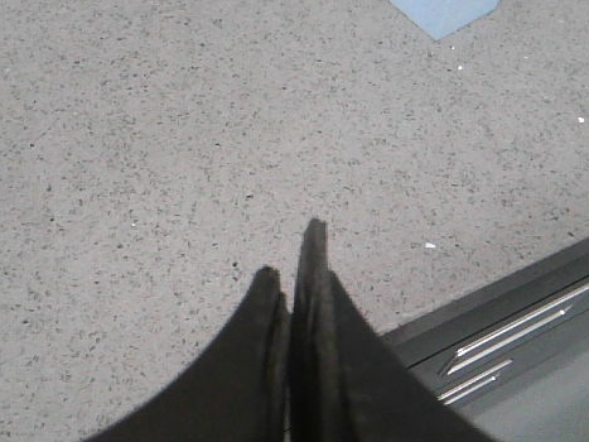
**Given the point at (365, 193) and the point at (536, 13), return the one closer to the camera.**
the point at (365, 193)

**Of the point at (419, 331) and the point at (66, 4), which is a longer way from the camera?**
the point at (66, 4)

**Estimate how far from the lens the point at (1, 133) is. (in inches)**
roughly 14.0 inches

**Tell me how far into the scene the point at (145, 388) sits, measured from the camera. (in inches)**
roughly 11.5 inches

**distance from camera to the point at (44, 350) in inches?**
roughly 11.7 inches

